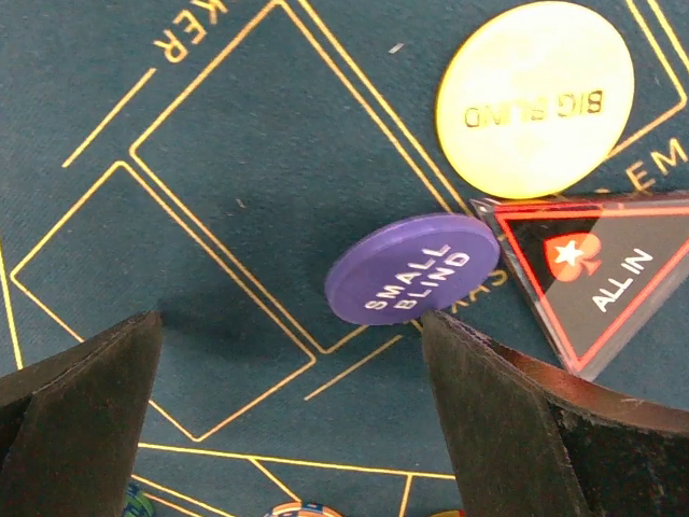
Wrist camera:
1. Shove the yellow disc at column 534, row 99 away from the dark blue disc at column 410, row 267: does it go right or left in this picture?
right
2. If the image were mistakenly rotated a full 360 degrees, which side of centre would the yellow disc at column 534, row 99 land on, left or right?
right
